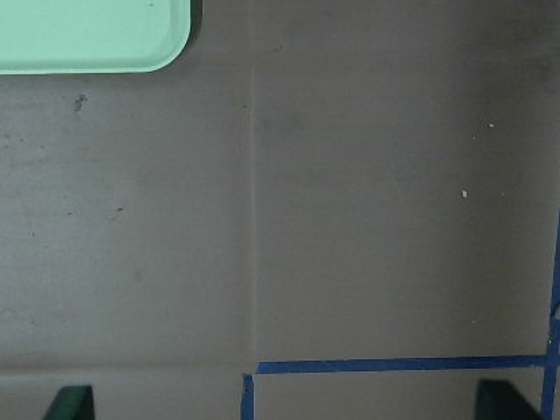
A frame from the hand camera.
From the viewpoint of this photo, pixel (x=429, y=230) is 0.471 metres away.
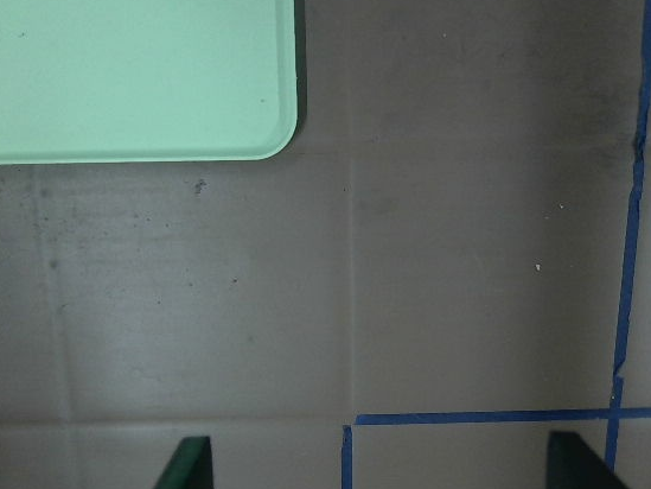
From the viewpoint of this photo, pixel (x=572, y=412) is 0.476 metres away.
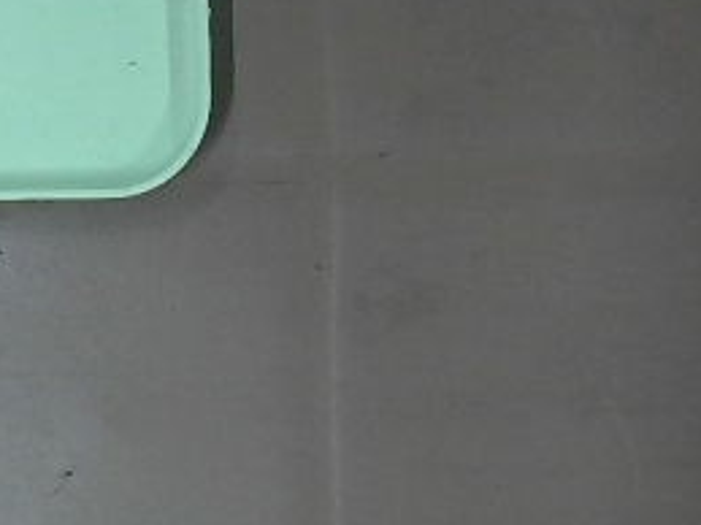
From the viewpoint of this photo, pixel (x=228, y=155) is 0.436 metres away.
